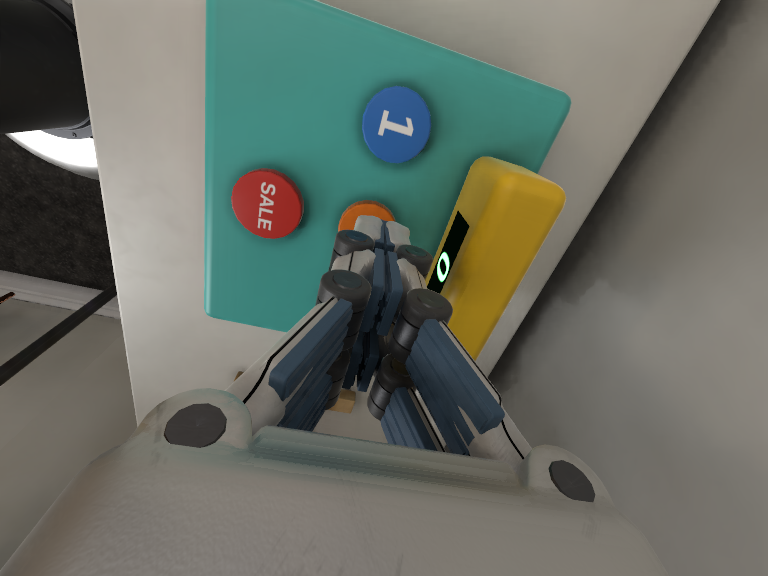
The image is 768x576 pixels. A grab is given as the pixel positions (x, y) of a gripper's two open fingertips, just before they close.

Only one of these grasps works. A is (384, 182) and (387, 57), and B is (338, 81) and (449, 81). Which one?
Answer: A

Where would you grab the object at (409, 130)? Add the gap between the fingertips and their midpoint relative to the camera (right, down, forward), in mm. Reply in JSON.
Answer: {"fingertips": [[353, 160], [442, 87]], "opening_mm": 58, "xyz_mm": [6, -86, 172]}

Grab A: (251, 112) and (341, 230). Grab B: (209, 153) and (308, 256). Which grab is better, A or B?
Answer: B

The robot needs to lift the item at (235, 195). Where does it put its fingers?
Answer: [[225, 161], [309, 239]]

